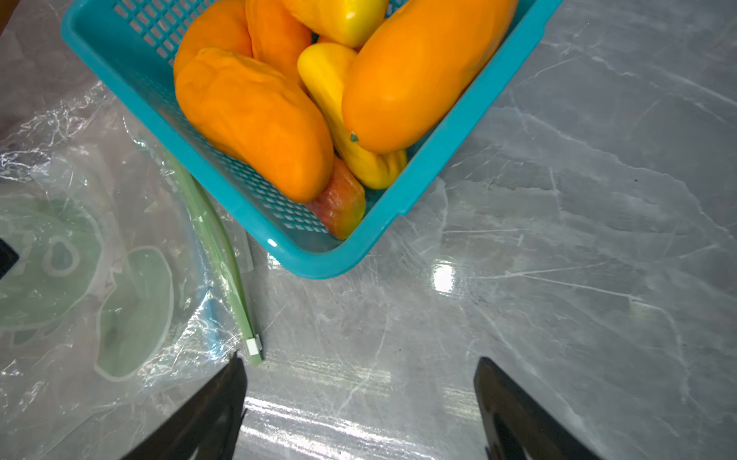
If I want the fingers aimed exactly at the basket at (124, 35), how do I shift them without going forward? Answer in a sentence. Pointing the fingers straight at the basket at (124, 35) calls for a shift of 9.3 inches to the left and 5.1 inches up.
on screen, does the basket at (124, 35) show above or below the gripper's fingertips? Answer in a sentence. In the photo, the basket at (124, 35) is above the gripper's fingertips.
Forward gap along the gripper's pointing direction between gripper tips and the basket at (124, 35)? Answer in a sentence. The remaining forward travel before the fingers are even with the basket at (124, 35) is 9.5 inches.
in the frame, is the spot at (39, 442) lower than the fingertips Yes.
